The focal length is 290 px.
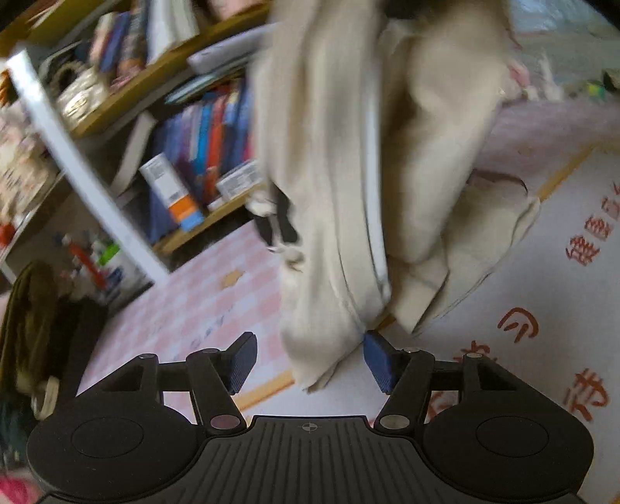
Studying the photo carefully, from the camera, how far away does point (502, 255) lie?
189 millimetres

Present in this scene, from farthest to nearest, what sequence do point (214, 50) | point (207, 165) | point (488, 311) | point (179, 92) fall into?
point (207, 165) → point (179, 92) → point (214, 50) → point (488, 311)

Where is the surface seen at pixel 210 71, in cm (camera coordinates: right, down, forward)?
(-17.1, -33.2, 38.7)

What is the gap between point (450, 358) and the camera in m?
0.159

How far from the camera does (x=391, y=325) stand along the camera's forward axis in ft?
0.651

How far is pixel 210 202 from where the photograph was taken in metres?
0.511

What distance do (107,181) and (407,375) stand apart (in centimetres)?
57.1

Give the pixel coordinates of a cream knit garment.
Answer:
[348,163]

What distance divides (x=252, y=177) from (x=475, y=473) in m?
0.511

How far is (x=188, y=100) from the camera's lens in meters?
0.434

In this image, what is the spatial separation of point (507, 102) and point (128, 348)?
0.766m

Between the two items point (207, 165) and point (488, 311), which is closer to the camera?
point (488, 311)

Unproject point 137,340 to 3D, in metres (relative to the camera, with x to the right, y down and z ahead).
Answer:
(-0.263, 0.110, 0.372)

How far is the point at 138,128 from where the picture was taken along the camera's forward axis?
1.333ft

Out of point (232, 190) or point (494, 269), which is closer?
point (494, 269)

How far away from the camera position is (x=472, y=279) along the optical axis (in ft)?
0.614

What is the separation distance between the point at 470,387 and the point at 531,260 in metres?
0.161

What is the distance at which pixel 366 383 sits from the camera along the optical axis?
0.576ft

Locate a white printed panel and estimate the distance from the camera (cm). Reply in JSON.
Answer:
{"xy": [541, 309], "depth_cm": 14.4}
